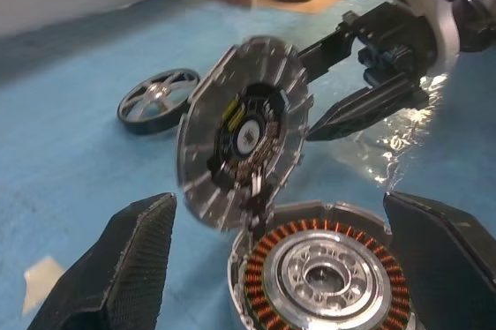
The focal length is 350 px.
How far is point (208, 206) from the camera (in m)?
0.152
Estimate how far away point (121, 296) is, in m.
0.065
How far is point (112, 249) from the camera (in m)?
0.070
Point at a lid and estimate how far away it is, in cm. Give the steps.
Pixel: (243, 131)
Edge pixels: (207, 224), (280, 40)
Size in the image = sqrt((280 - 207)^2 + (224 - 40)^2) = 198 px
Real size ≈ 8.7 cm
Distance = focal length * real size / size in the image = 350 * 8.7 / 198 = 15.4 cm
